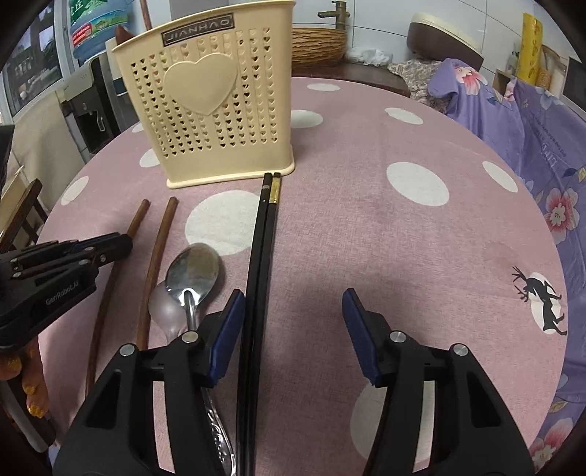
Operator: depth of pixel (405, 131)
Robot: 10.6 in
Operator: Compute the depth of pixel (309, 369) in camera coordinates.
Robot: 4.2 in
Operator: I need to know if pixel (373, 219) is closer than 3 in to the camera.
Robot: no
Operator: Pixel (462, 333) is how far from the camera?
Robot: 4.2 in
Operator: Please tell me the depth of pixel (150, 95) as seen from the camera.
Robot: 4.8 in
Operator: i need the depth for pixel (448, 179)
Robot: 8.0 in
